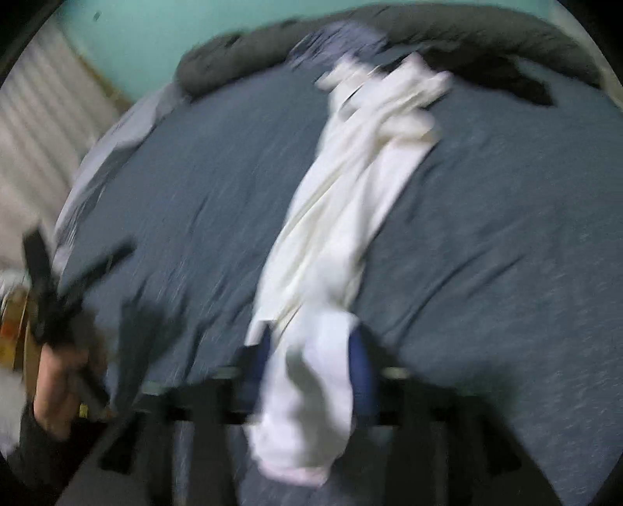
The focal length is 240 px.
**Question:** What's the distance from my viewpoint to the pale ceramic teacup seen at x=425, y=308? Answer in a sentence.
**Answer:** This photo doesn't show any pale ceramic teacup.

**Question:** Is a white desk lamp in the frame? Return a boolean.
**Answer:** false

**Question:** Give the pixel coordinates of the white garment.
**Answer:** x=351, y=187

